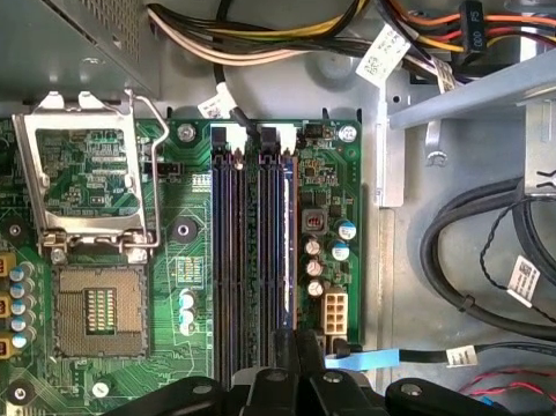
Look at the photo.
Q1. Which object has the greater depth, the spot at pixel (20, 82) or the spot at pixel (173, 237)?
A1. The spot at pixel (173, 237)

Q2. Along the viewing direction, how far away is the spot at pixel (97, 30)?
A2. About 4.7 in

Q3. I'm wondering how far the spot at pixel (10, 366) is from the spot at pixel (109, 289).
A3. About 2.3 in

